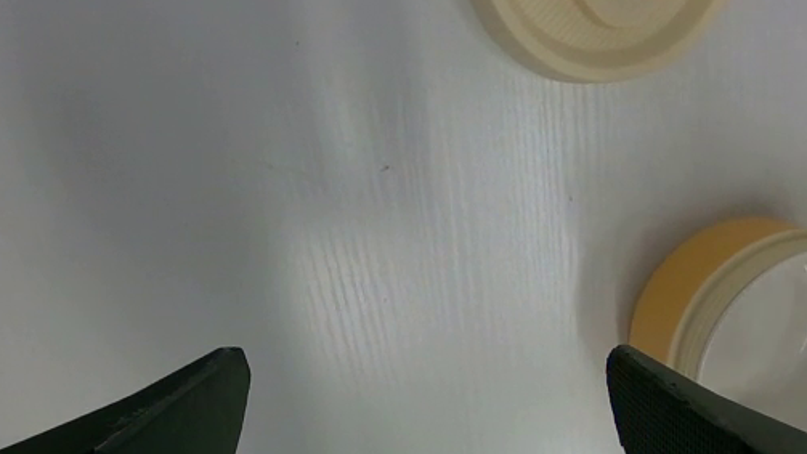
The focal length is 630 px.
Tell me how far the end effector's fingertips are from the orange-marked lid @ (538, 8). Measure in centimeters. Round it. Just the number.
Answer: 16
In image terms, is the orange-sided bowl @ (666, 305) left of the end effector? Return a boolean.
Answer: false
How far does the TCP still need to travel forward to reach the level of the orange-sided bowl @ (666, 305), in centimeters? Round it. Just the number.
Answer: 9
